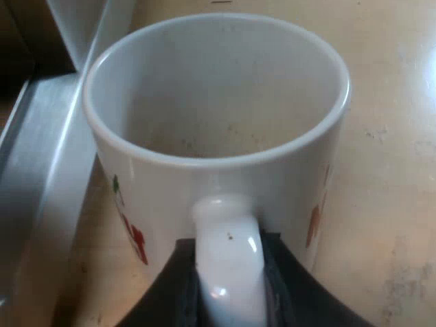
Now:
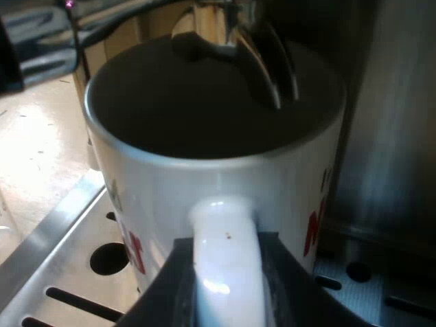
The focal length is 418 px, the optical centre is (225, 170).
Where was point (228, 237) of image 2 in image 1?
moved
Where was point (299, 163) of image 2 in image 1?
moved
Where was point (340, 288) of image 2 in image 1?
out of view
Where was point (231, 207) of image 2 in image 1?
moved
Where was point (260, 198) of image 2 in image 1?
moved
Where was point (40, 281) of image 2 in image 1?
out of view
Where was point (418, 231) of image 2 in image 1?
out of view
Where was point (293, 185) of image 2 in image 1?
moved
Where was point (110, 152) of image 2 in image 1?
moved
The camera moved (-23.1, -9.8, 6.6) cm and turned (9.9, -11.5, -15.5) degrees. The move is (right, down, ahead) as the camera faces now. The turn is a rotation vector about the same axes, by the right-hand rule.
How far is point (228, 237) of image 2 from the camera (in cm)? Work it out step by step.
In image 1: it moved, so can't triangulate
Depth by eye ≈ 9.9 cm
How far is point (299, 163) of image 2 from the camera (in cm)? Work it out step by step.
In image 1: it moved, so can't triangulate
Depth by eye ≈ 11.3 cm
